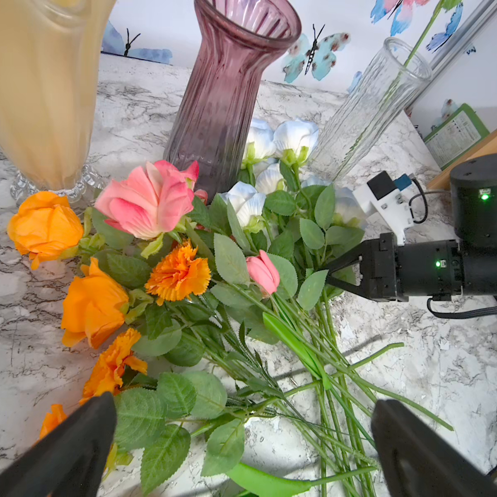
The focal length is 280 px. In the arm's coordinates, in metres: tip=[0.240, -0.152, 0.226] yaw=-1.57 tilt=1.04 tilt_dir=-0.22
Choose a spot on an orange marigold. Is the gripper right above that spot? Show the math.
Orange marigold: pixel (182, 273)
Going straight down, the gripper lands at: (171, 420)
Error right in the picture ≈ -0.009 m, after correcting for the viewing angle (in raw pixels, the point is right of the landing spot)
Error up in the picture ≈ 0.109 m
Picture right, in the arm's axes = (cos(yaw), sin(yaw)) = (cos(-1.57), sin(-1.57)) = (0.001, -1.000)
Picture up, in the arm's axes = (-sin(yaw), cos(yaw)) = (1.000, 0.001)
Move = error right * picture right + error up * picture up = -0.009 * (0.001, -1.000) + 0.109 * (1.000, 0.001) = (0.109, 0.009) m
Target = tip + move = (0.240, -0.152) + (0.109, 0.009) = (0.349, -0.143) m
Length of the move = sqrt(0.109^2 + 0.009^2) = 0.109 m
Lined up (within 0.02 m)? 0.109 >= 0.02, so no
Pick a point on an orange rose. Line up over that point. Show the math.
Orange rose: pixel (44, 230)
Going straight down, the gripper lands at: (171, 420)
Error right in the picture ≈ -0.136 m
Error up in the picture ≈ 0.144 m
Picture right, in the arm's axes = (cos(yaw), sin(yaw)) = (cos(-1.57), sin(-1.57)) = (0.001, -1.000)
Picture up, in the arm's axes = (-sin(yaw), cos(yaw)) = (1.000, 0.001)
Move = error right * picture right + error up * picture up = -0.136 * (0.001, -1.000) + 0.144 * (1.000, 0.001) = (0.144, 0.136) m
Target = tip + move = (0.240, -0.152) + (0.144, 0.136) = (0.384, -0.016) m
Length of the move = sqrt(0.144^2 + 0.136^2) = 0.198 m
Lined up before the move (within 0.02 m)? 0.198 >= 0.02, so no
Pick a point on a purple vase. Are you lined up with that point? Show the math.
Purple vase: pixel (243, 49)
Going straight down, the gripper lands at: (171, 420)
Error right in the picture ≈ 0.003 m
Error up in the picture ≈ 0.242 m
Picture right, in the arm's axes = (cos(yaw), sin(yaw)) = (cos(-1.57), sin(-1.57)) = (0.001, -1.000)
Picture up, in the arm's axes = (-sin(yaw), cos(yaw)) = (1.000, 0.001)
Move = error right * picture right + error up * picture up = 0.003 * (0.001, -1.000) + 0.242 * (1.000, 0.001) = (0.242, -0.003) m
Target = tip + move = (0.240, -0.152) + (0.242, -0.003) = (0.482, -0.155) m
Length of the move = sqrt(0.242^2 + (-0.003)^2) = 0.242 m
Lined up (within 0.02 m)? 0.242 >= 0.02, so no
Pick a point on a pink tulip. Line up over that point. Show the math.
Pink tulip: pixel (262, 270)
Going straight down, the gripper lands at: (171, 420)
Error right in the picture ≈ 0.064 m
Error up in the picture ≈ 0.118 m
Picture right, in the arm's axes = (cos(yaw), sin(yaw)) = (cos(-1.57), sin(-1.57)) = (0.001, -1.000)
Picture up, in the arm's axes = (-sin(yaw), cos(yaw)) = (1.000, 0.001)
Move = error right * picture right + error up * picture up = 0.064 * (0.001, -1.000) + 0.118 * (1.000, 0.001) = (0.118, -0.064) m
Target = tip + move = (0.240, -0.152) + (0.118, -0.064) = (0.358, -0.216) m
Length of the move = sqrt(0.118^2 + (-0.064)^2) = 0.134 m
Lined up before the move (within 0.02 m)? 0.134 >= 0.02, so no
